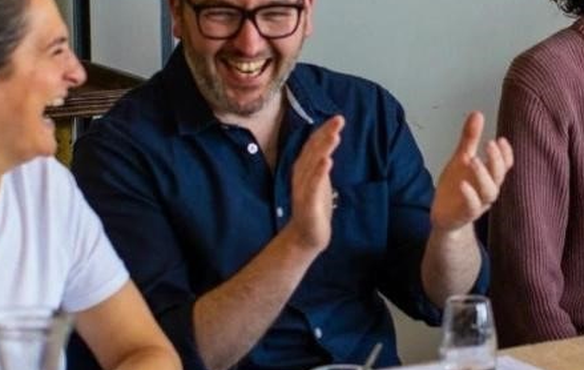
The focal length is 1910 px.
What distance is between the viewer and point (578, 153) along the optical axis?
290 cm

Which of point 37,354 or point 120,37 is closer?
point 37,354

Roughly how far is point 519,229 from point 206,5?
2.21 feet

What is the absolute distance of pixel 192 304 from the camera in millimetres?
2390

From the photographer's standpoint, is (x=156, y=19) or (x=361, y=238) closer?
(x=361, y=238)

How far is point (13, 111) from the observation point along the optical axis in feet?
6.58

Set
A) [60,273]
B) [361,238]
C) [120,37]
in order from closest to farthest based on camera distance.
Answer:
[60,273] < [361,238] < [120,37]

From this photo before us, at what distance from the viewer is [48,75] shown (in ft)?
6.69

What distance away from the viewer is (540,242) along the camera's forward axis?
2.86 m

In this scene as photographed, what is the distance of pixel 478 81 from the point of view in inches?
146

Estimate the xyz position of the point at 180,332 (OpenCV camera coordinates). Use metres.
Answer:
(-0.14, 0.18, 2.36)

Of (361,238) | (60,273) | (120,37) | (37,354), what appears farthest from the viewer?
(120,37)

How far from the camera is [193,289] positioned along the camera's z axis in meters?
2.54

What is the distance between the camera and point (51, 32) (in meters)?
2.04

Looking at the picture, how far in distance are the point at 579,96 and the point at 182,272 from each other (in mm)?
758

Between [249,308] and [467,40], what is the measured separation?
4.86 feet

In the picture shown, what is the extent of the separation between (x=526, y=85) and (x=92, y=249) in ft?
3.16

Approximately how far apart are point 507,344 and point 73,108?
0.81 m

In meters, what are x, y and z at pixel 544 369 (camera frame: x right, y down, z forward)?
(0.29, 0.21, 2.19)

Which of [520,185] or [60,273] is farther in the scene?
[520,185]

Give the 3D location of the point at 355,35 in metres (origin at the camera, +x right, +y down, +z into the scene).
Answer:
(0.12, -0.28, 3.59)

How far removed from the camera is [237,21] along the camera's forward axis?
244 centimetres

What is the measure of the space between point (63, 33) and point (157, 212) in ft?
1.58
